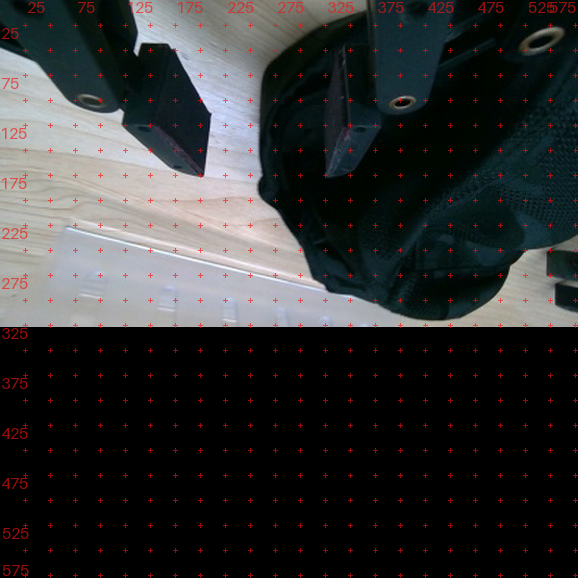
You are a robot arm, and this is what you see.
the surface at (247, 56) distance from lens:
142 mm.
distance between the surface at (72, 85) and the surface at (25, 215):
162 mm.
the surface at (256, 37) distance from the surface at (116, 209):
131 mm.
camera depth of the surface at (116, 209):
179 mm.
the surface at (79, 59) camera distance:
56 mm.
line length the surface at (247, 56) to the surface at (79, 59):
94 mm.
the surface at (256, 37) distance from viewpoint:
138 mm.
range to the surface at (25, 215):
173 mm.
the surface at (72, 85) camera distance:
63 mm.
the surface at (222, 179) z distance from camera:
178 mm.
